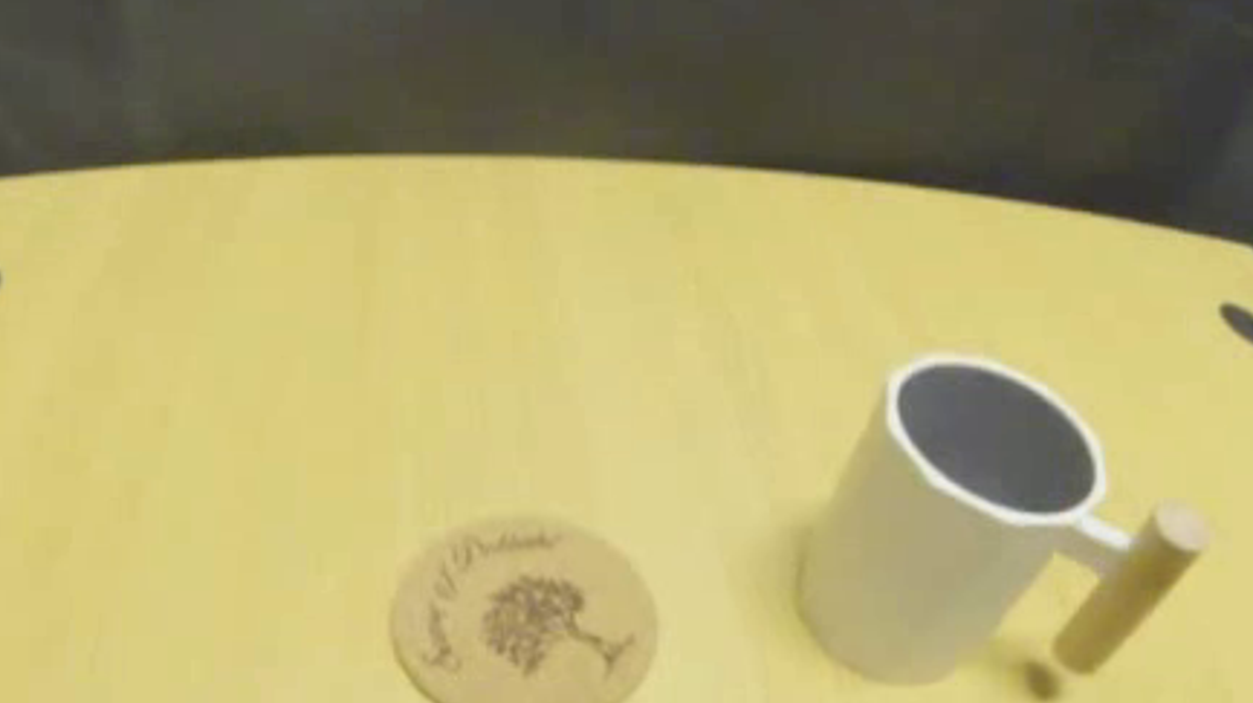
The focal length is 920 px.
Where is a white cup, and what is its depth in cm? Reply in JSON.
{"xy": [918, 499], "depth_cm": 27.0}
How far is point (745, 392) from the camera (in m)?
0.455
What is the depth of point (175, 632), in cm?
32.1
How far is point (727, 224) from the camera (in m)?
0.582
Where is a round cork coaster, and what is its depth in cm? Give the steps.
Position in the image: (519, 629)
Endpoints: (392, 624), (655, 624)
Size in the image = 655 - 392 = 263 px
Physical size ≈ 10.0 cm
Depth = focal length · physical size / size in the image = 920 · 10.0 / 263 = 35.0 cm
